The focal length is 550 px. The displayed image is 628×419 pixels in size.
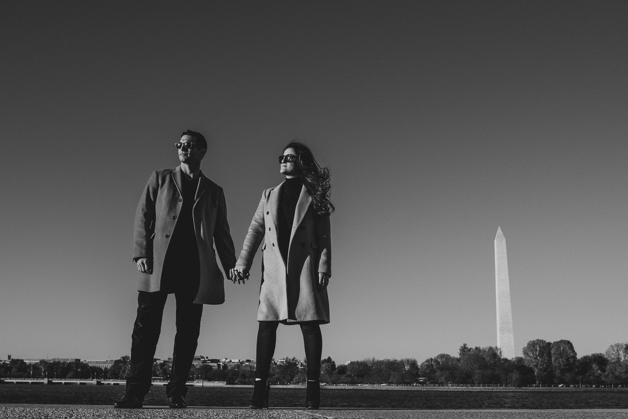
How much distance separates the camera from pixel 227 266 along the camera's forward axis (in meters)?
5.13

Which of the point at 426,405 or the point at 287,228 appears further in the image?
the point at 426,405

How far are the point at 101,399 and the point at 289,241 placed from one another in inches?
1154

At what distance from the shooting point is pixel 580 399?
35.9 meters

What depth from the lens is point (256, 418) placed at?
2922 mm

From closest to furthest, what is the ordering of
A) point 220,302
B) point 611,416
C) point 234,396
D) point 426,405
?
point 611,416 < point 220,302 < point 426,405 < point 234,396

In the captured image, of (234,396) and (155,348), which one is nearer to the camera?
(155,348)

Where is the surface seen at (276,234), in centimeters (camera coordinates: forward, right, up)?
(483, -33, -22)

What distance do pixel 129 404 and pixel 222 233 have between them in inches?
69.0

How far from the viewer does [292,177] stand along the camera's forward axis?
17.2 feet

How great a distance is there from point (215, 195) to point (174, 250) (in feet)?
2.37

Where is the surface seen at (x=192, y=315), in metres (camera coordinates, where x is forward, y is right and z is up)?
(4.71, -1.04, -0.92)

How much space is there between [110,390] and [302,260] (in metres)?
64.9

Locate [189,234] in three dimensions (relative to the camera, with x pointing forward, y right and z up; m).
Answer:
(4.81, -1.10, -0.22)

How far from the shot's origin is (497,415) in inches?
161

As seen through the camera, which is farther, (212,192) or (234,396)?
(234,396)

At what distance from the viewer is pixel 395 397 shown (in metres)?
61.2

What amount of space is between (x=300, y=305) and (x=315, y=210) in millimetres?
890

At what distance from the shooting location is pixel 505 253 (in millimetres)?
60762

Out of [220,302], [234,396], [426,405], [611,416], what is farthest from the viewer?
[234,396]

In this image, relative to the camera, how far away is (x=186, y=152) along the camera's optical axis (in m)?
5.14

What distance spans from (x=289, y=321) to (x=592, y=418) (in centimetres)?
226

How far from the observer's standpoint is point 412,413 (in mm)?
4194
